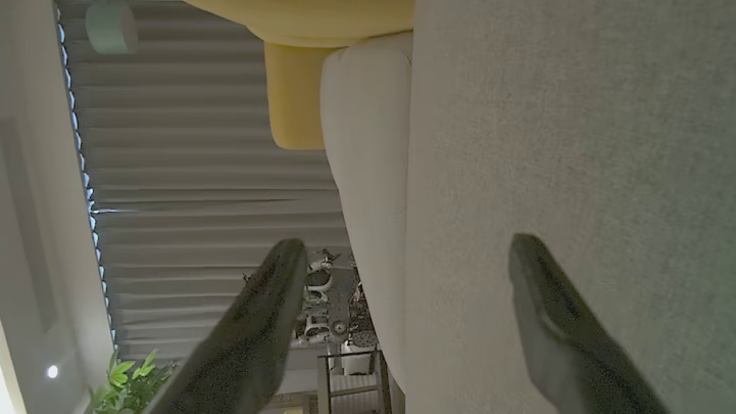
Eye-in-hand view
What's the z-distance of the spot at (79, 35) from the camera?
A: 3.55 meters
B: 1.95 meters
A
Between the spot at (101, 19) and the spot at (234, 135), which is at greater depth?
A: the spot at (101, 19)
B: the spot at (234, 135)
B
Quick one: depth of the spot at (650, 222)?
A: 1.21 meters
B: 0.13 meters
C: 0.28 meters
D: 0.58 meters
B
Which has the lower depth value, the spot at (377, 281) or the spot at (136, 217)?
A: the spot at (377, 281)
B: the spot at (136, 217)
A
